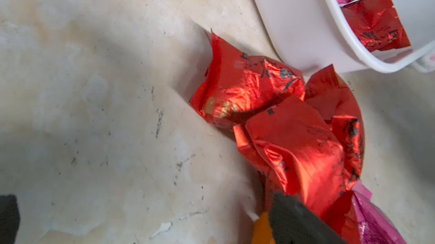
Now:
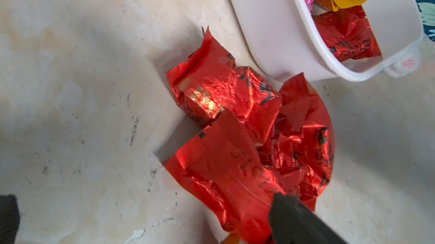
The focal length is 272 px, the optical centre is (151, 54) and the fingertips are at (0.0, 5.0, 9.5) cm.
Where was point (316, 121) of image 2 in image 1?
[346, 112]
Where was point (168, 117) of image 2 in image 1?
[192, 111]
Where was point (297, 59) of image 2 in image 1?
[325, 51]
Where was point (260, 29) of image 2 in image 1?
[284, 22]
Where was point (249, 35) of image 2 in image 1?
[272, 28]
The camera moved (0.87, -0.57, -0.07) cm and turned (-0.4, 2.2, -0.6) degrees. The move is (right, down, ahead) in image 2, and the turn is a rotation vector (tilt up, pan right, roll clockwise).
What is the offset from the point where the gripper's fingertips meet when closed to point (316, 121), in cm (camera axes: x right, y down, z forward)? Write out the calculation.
Same point in image 1: (346, 112)
Lens distortion: small
Without the rotation = (346, 112) rotated by (0.4, -2.2, 0.6) degrees = (330, 110)
Shift in x = 330 - 316 = 14 px
Pixels from centre = 330 - 151 = 179 px
Depth = (focal length · move right - pixels from centre · move ahead) / shift = (272 · 0.87 - 179 · (-0.07)) / 14 = (236.64 - (-12.53)) / 14 = 249.17 / 14 = 17.8 cm
Right of the camera ≈ 10.8 cm
Down from the camera ≈ 4.1 cm
Offset = (right, down, depth) - fingertips = (10.8, 4.1, 17.8) - (0.0, 5.0, 9.5) = (10.8, -0.9, 8.3) cm
Between the fingers? no
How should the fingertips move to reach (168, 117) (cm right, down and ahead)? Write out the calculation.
Same point in image 1: (192, 111)
Lens distortion: small
Without the rotation = (192, 111) rotated by (0.4, -2.2, 0.6) degrees = (181, 109)
Shift in x = 181 - 168 = 13 px
Pixels from centre = 181 - 151 = 30 px
Depth = (focal length · move right - pixels from centre · move ahead) / shift = (272 · 0.87 - 30 · (-0.07)) / 13 = (236.64 - (-2.1)) / 13 = 238.74 / 13 = 18.4 cm
Right of the camera ≈ 1.2 cm
Down from the camera ≈ 4.0 cm
Offset = (right, down, depth) - fingertips = (1.2, 4.0, 18.4) - (0.0, 5.0, 9.5) = (1.2, -1.0, 8.9) cm
Between the fingers? no
